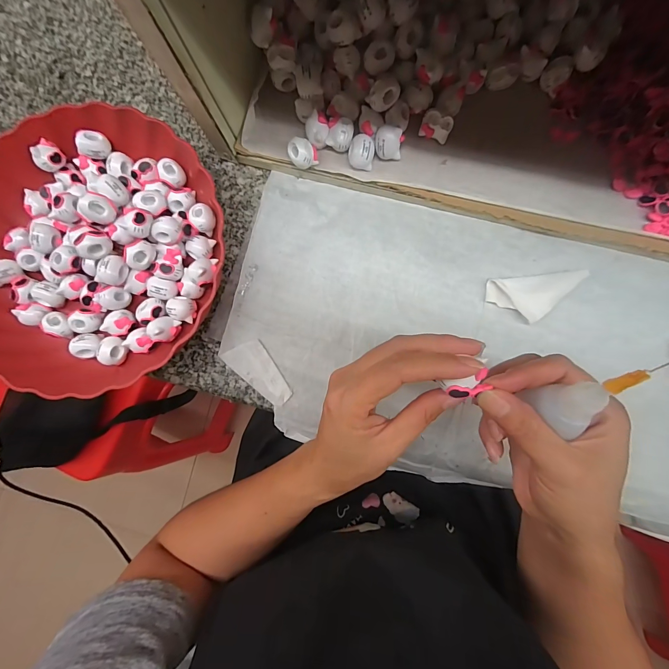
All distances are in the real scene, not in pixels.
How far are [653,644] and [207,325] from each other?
150.1cm

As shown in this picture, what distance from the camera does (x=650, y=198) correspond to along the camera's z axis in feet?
0.842

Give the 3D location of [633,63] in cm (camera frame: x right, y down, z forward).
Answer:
(23.6, -21.4, 25.7)

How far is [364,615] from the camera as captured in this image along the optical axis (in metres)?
0.188

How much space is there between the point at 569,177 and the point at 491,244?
3.19 inches

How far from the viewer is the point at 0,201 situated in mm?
297

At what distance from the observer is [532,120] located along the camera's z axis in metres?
0.277

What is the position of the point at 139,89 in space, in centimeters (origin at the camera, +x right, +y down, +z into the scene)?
(-19.8, -24.9, 32.9)

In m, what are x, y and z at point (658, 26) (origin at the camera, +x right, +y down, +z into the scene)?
(0.257, -0.244, 0.257)

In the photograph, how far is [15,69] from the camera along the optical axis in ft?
1.128

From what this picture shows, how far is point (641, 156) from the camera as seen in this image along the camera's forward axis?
257 mm

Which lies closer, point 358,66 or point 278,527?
point 278,527

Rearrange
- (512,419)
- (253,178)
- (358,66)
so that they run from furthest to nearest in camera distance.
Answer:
(253,178) > (358,66) > (512,419)

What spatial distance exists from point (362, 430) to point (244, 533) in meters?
0.144

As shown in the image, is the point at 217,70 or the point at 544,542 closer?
the point at 544,542

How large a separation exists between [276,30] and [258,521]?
14.76 inches

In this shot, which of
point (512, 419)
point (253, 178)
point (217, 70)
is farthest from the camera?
point (253, 178)

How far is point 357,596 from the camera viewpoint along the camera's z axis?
19.5 centimetres

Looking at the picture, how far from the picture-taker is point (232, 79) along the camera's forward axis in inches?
10.10

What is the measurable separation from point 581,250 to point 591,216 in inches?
1.09

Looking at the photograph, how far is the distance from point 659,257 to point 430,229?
0.596 ft

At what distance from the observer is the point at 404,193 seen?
0.283 meters

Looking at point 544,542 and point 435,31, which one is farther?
point 435,31
